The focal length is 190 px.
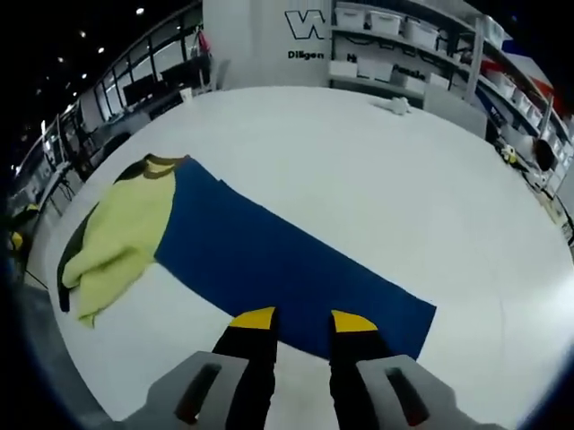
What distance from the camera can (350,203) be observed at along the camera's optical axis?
23.4cm

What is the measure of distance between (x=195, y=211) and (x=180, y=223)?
2.6cm

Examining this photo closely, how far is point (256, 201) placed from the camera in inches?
9.39

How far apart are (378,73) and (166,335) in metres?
2.343

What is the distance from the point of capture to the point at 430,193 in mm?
250

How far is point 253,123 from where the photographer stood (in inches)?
16.07

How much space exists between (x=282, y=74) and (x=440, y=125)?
7.366 ft

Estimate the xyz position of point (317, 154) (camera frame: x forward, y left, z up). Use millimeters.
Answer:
(307, -31, 121)

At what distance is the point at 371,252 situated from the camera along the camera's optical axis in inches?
7.50

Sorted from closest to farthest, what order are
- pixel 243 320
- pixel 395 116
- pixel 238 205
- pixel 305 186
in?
pixel 243 320
pixel 238 205
pixel 305 186
pixel 395 116

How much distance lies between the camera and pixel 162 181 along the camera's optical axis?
0.273m

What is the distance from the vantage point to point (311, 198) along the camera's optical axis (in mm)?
240

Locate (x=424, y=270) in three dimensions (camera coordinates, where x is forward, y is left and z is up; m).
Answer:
(0.172, -0.140, -0.051)

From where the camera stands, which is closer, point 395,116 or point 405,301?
point 405,301

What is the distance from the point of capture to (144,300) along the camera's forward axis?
15.0 cm

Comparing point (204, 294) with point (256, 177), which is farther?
point (256, 177)

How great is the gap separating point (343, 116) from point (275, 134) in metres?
0.215
